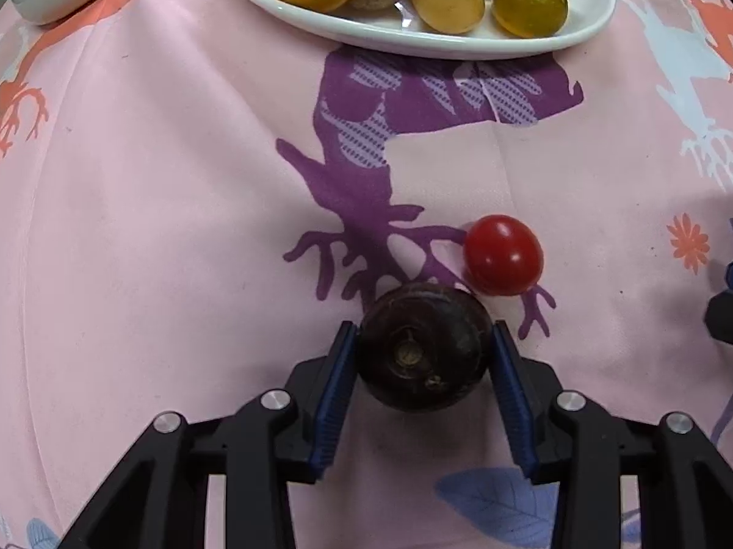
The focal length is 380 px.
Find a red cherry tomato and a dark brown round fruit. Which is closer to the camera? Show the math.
Red cherry tomato: at (501, 250), depth ≈ 12.5 cm
Dark brown round fruit: at (423, 341), depth ≈ 10.5 cm
Depths: 10.5 < 12.5
Closer: dark brown round fruit
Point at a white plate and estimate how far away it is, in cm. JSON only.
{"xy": [392, 32], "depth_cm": 13.5}
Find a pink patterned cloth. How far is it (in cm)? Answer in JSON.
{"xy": [172, 183], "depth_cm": 13.5}
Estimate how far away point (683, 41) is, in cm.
22.6
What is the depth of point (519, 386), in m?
0.086
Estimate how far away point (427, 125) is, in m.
0.161
